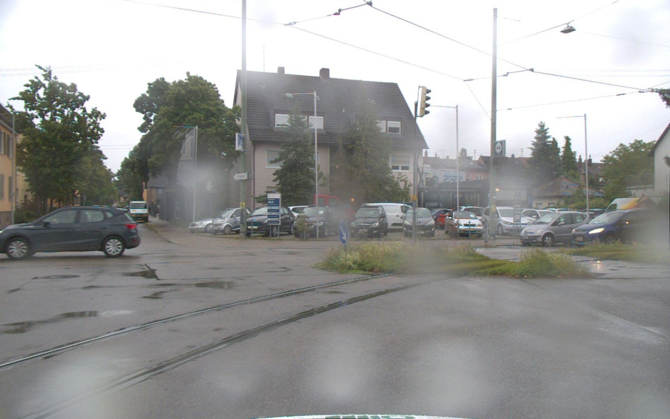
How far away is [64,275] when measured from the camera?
12759mm

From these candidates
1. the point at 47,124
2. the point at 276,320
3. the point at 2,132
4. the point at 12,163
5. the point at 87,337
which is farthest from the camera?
the point at 47,124

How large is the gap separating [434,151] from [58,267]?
1611 cm

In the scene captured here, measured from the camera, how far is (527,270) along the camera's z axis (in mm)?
12713

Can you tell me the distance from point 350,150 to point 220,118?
1212cm

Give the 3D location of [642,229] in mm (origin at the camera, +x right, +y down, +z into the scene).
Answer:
(12810, 949, 23928)

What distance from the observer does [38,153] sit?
46806 mm

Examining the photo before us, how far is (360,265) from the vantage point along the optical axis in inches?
552

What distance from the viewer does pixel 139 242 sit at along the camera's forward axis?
17.4m

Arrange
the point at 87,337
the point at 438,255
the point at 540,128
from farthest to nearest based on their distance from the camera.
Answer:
the point at 540,128, the point at 438,255, the point at 87,337

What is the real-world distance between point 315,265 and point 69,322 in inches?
316

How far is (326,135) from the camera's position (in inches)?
1922

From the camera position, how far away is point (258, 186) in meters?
46.9

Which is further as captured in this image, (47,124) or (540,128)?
(540,128)

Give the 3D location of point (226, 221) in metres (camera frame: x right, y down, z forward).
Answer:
(-6.70, 0.88, 33.27)

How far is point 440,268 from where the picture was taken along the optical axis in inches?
529

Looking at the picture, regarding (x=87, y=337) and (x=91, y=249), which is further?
(x=91, y=249)

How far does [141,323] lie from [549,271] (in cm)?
922

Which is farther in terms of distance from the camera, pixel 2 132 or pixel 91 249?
pixel 2 132

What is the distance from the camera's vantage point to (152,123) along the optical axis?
47601 mm

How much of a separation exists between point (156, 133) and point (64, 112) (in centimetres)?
764

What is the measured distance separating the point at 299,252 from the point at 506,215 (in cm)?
1793

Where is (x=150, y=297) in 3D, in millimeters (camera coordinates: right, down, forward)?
(-3133, 1441, 9320)
